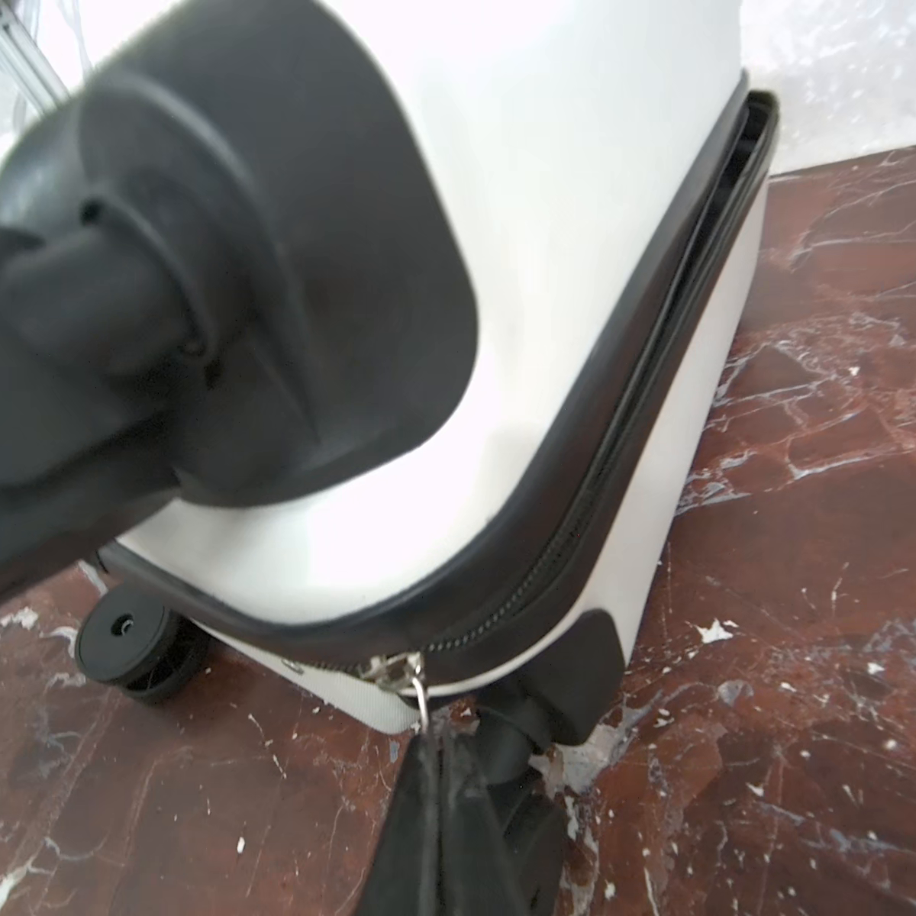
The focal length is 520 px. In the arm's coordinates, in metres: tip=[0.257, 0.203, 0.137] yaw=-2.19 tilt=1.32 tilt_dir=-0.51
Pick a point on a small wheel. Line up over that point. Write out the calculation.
Small wheel: at (536, 834)
Spot straight below the gripper: (561, 889)
Error right in the image ≈ -0.001 m
Error up in the image ≈ 0.010 m
Image right, in the arm's axes = (cos(yaw), sin(yaw)) = (cos(-2.19), sin(-2.19)) = (-0.580, -0.814)
Image up, in the arm's axes = (-sin(yaw), cos(yaw)) = (0.814, -0.580)
Move = error right × image right + error up × image up = -0.001 × (-0.580, -0.814) + 0.010 × (0.814, -0.580) = (0.009, -0.005) m
Target = tip + move = (0.257, 0.203) + (0.009, -0.005) = (0.266, 0.198) m
Length of the move = √(0.009² + (-0.005)²) = 0.010 m
Already lined up (within 0.02 m)? 0.010 < 0.02, so yes
